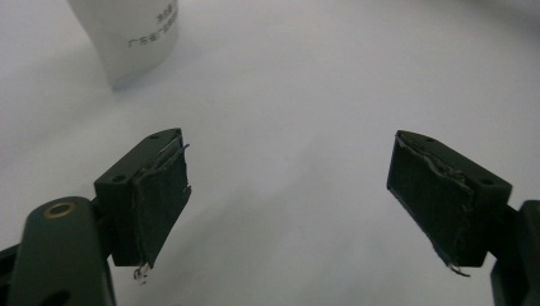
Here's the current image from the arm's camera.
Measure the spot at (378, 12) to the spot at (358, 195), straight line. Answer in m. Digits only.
0.198
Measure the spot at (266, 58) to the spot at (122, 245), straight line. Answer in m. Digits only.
0.161
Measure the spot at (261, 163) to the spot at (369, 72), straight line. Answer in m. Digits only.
0.118
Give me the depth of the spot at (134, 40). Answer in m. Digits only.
0.155
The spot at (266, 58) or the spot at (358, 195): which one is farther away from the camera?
spot at (266, 58)
